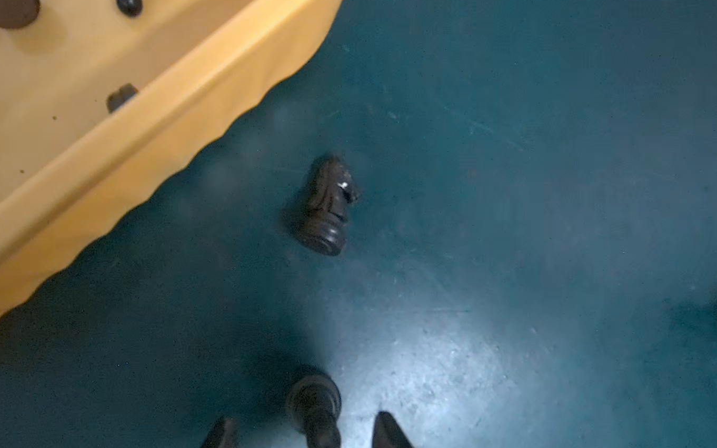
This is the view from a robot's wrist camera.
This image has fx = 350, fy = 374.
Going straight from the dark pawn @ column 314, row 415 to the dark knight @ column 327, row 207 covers 6.0 cm.
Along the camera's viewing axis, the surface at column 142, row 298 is 10.7 cm out.
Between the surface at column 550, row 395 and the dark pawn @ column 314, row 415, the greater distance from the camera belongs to the surface at column 550, row 395.
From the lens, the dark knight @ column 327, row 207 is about 11.5 cm away.
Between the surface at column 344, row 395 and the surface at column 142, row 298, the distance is 7.5 cm.
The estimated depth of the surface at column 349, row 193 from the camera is 12.3 cm.
